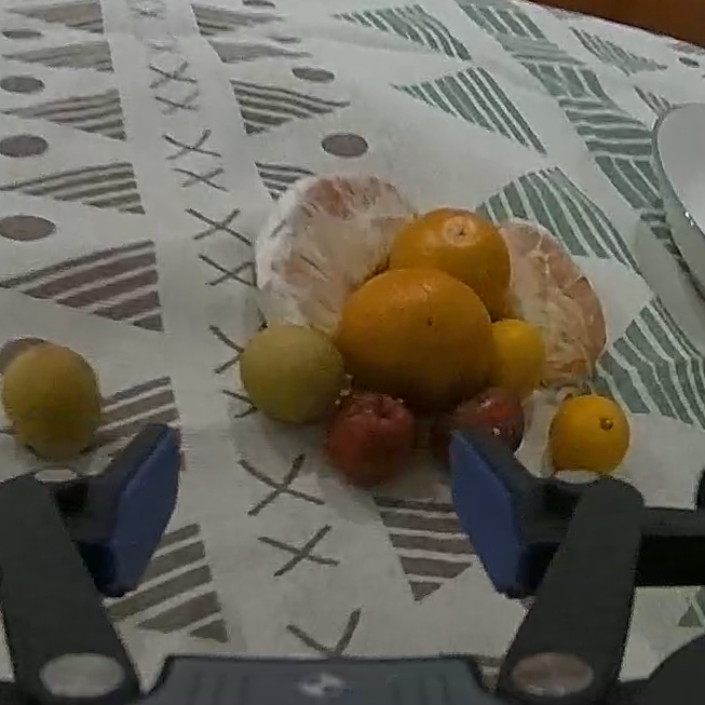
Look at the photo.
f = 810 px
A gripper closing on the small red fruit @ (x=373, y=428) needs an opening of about 2 centimeters.
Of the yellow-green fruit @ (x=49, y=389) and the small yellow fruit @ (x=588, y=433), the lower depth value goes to the yellow-green fruit.
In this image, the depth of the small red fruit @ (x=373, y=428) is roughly 20 centimeters.
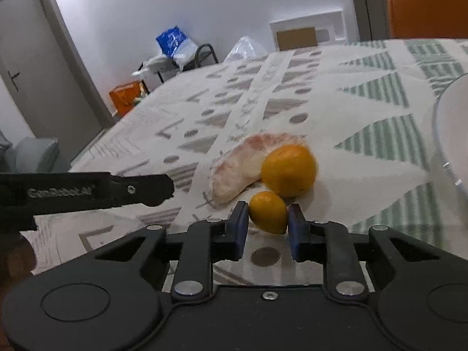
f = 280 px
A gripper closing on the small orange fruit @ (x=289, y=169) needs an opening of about 4 centimeters.
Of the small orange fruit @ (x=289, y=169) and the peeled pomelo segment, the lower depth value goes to the small orange fruit.
